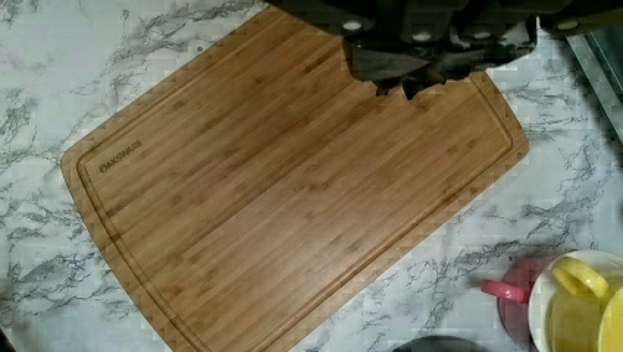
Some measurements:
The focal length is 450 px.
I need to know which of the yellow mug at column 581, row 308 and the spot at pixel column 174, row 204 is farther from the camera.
The spot at pixel column 174, row 204
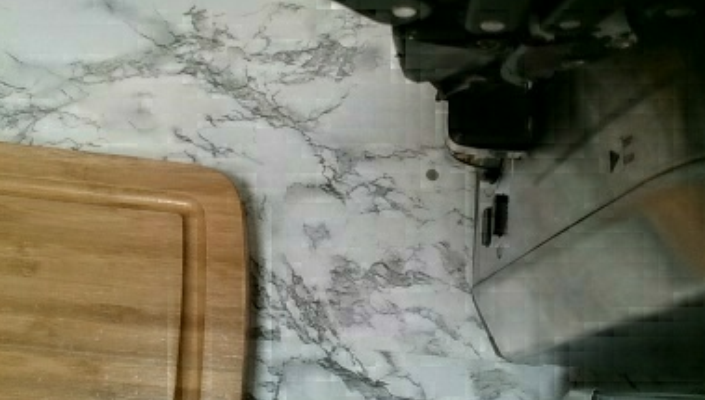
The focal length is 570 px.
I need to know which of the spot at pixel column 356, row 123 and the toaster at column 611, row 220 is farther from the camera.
The spot at pixel column 356, row 123
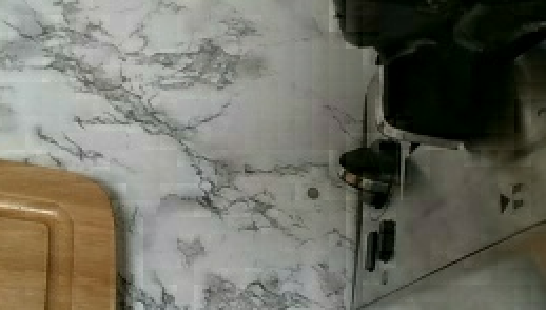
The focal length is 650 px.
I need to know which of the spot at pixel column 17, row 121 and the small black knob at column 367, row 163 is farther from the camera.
The spot at pixel column 17, row 121
